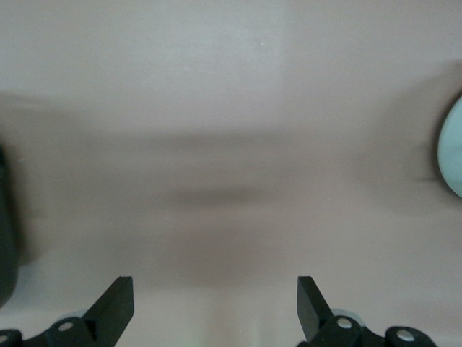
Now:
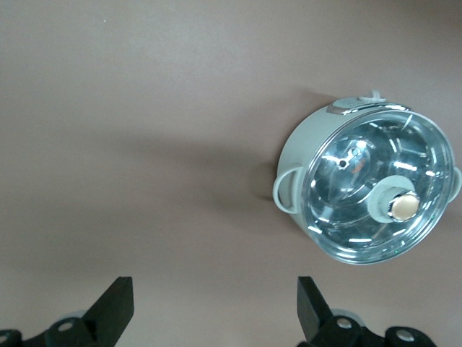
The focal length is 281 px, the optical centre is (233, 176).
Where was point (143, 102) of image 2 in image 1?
[301, 111]
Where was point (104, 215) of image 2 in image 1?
[273, 222]
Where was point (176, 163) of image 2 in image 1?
[335, 162]
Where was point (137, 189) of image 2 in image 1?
[301, 193]
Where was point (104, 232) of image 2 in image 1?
[274, 238]
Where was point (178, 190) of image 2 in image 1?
[338, 187]
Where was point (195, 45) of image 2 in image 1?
[346, 46]
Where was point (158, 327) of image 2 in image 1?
hidden
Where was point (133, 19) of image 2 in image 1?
[288, 35]
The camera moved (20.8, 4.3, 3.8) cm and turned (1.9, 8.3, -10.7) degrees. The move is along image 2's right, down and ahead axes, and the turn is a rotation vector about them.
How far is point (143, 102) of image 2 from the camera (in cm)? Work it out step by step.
Match in image 1: (301, 111)
Lens distortion: small
Without the rotation = (301, 111) rotated by (-1.9, -8.3, 10.7) degrees = (269, 132)
Disparity in x = 269 - 143 = 126 px
Pixels from centre = 269 - 233 = 36 px
Depth = (focal length · move right - pixels from centre · move ahead) / disparity = (281 · 20.8 - 36 · 3.8) / 126 = (5844.8 - 136.8) / 126 = 5708 / 126 = 45.3 cm
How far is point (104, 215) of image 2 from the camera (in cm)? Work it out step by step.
Match in image 1: (273, 222)
Lens distortion: small
Without the rotation = (273, 222) rotated by (-1.9, -8.3, 10.7) degrees = (222, 234)
Disparity in x = 222 - 104 = 118 px
Pixels from centre = 222 - 233 = -11 px
Depth = (focal length · move right - pixels from centre · move ahead) / disparity = (281 · 20.8 - (-11) · 3.8) / 118 = (5844.8 - (-41.8)) / 118 = 5886.6 / 118 = 49.9 cm
